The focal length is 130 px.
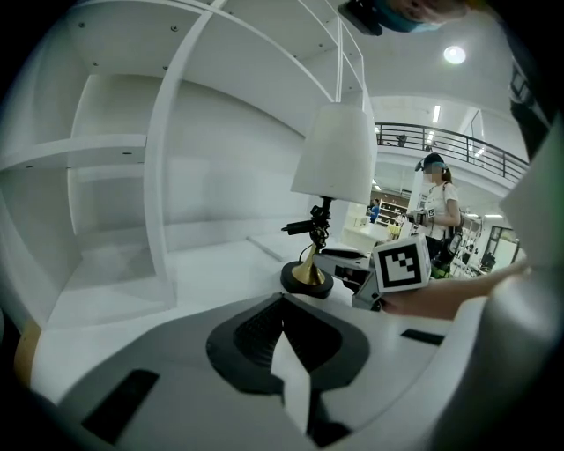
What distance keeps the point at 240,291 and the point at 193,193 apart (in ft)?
1.076

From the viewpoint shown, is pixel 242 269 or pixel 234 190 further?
pixel 234 190

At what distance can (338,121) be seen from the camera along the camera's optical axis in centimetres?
17.8

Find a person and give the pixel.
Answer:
(436, 212)

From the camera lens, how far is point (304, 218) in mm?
828

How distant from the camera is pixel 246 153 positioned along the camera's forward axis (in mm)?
453

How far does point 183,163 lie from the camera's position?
1.057 ft

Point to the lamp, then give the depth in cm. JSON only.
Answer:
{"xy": [335, 154], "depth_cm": 18.8}

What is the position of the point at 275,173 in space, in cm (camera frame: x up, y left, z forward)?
(24.1, 3.1, 57.5)

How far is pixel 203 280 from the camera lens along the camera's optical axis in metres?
0.272

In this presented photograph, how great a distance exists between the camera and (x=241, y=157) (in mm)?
446

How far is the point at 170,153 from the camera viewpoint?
28.6 centimetres

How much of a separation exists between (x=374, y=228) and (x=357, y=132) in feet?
5.187

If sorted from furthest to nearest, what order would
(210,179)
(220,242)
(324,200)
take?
(220,242), (210,179), (324,200)

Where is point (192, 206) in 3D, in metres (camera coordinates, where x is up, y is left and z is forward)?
(0.065, 0.289, 0.381)

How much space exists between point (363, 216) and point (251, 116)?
4.866 feet

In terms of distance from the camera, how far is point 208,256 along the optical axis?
371 mm

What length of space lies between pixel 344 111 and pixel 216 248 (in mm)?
497

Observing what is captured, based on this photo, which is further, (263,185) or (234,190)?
(263,185)
